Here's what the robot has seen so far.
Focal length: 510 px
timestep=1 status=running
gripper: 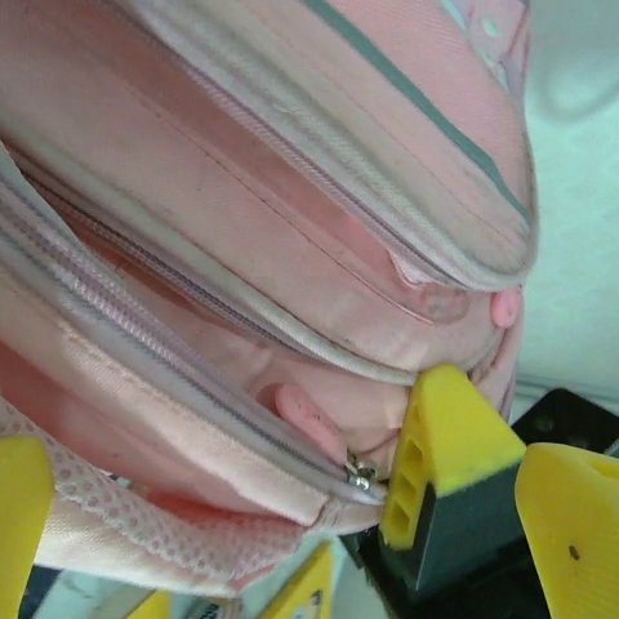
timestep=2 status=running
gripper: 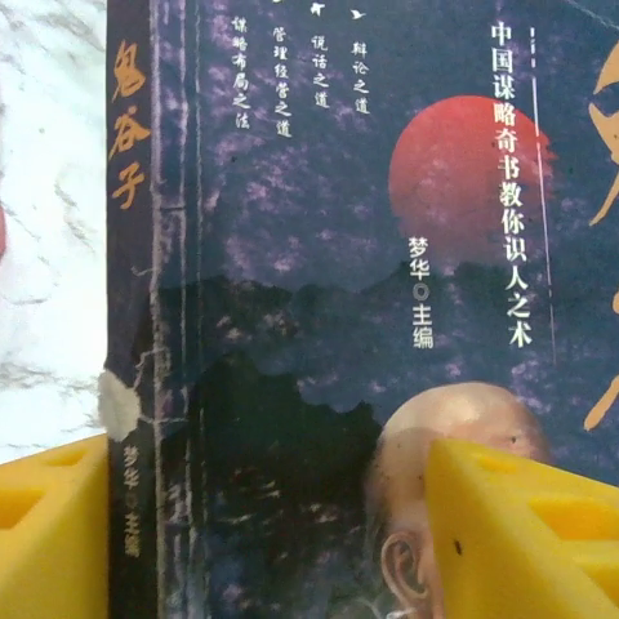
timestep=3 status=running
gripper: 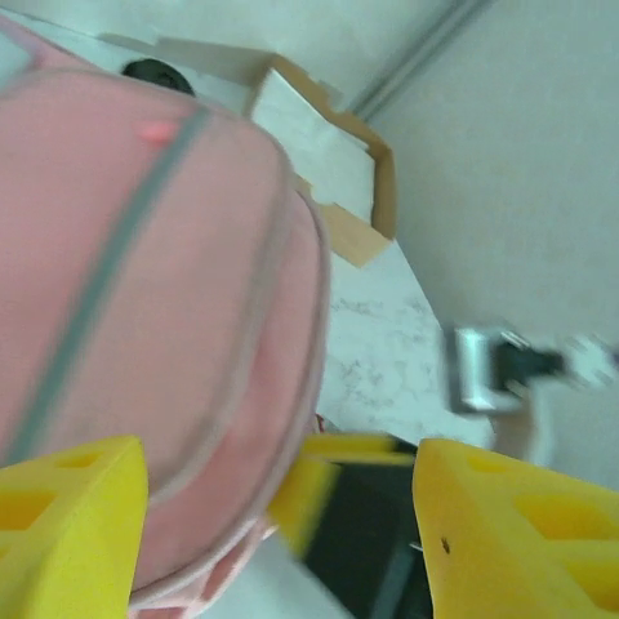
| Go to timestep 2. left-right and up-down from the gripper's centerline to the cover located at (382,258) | Right by 2 cm, up by 4 cm |
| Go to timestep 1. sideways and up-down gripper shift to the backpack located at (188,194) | Left by 2 cm, up by 4 cm |
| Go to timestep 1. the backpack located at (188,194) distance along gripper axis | 5 cm |
